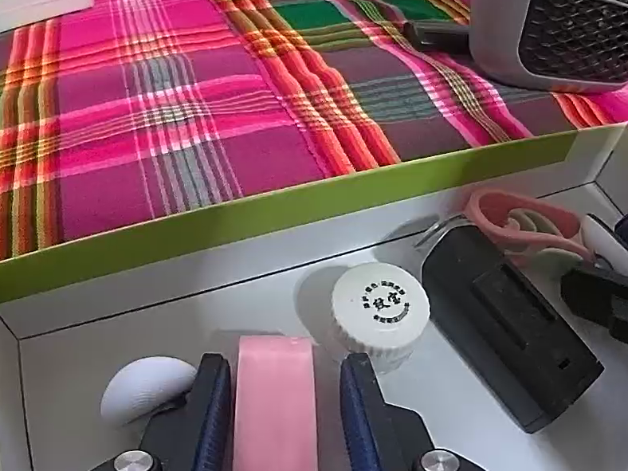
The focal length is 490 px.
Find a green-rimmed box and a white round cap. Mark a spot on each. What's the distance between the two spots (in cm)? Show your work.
Green-rimmed box: at (55, 319), depth ≈ 12.8 cm
White round cap: at (378, 301), depth ≈ 12.5 cm
Difference in the image plane ≈ 9.0 cm
Depth difference = 12.8 − 12.5 = 0.3 cm
Total distance = √(difference in the image plane² + depth difference²) = √(9.0² + 0.3²) = 9.0 cm
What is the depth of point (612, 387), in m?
0.128
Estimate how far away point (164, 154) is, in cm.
18.2
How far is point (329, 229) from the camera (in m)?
0.140
